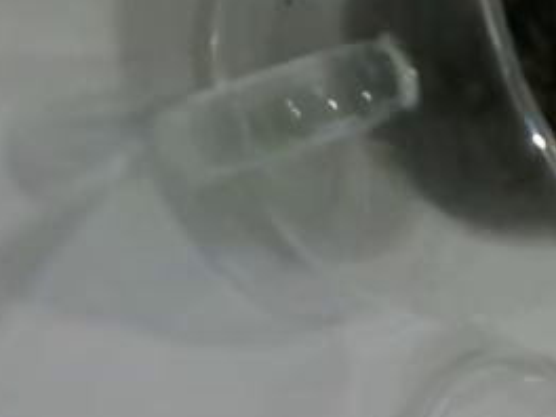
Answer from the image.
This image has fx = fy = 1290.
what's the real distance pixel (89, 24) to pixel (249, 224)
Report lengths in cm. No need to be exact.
About 5 cm
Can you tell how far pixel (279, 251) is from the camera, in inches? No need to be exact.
About 11 in
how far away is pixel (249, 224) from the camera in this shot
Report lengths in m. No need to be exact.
About 0.26 m
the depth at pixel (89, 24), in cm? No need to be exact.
About 24 cm
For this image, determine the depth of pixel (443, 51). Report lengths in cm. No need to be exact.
About 21 cm
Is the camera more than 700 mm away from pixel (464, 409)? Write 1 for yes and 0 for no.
0
